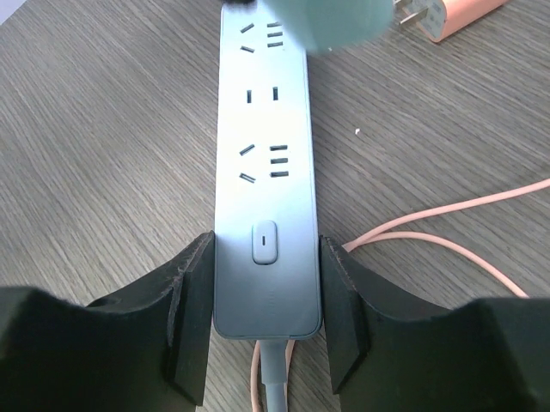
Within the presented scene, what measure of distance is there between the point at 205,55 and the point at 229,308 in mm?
161

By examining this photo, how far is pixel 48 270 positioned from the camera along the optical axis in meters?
0.198

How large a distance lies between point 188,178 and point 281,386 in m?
0.118

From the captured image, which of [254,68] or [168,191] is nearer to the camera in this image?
[254,68]

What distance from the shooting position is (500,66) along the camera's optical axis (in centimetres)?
16.6

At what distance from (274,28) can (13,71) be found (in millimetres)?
221

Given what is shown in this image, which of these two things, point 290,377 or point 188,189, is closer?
point 290,377

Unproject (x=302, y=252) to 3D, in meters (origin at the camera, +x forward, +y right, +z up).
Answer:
(0.132, 0.010, -0.019)

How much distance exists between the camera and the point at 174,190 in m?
0.192

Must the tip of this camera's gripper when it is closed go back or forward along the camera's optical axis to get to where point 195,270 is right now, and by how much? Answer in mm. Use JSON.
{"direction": "back", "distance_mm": 47}

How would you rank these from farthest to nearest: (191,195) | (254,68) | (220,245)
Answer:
(191,195) → (254,68) → (220,245)

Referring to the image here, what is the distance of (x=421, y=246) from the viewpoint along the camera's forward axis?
0.152 m

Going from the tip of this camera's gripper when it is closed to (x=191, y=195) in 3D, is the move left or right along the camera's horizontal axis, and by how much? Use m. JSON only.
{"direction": "left", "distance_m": 0.045}

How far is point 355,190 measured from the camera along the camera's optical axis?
167 millimetres

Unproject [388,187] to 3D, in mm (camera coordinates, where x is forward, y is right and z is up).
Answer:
(163, 54, 9)

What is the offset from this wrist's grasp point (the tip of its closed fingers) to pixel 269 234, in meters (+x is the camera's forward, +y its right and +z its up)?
(-0.014, 0.000, 0.006)

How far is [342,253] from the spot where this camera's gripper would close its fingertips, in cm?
3.9

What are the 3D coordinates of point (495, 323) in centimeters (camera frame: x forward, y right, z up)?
(3.4, 2.3, -1.2)

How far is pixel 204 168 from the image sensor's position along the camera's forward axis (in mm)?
191

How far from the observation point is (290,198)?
0.458 ft

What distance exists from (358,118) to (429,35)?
0.060 m

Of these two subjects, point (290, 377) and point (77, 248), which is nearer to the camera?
point (290, 377)

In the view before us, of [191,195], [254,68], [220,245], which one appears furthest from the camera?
[191,195]

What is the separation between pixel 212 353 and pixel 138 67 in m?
0.187

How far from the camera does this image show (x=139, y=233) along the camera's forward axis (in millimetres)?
190

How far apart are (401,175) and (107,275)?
16.6 centimetres

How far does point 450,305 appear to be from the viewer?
0.143 meters
